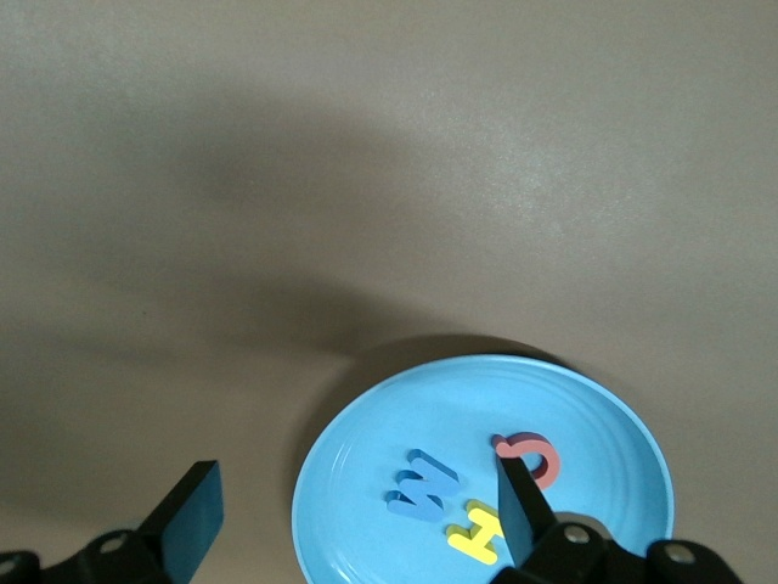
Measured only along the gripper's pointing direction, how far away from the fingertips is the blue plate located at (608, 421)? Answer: 7.4 centimetres
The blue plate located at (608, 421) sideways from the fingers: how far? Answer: right: 12.3 centimetres
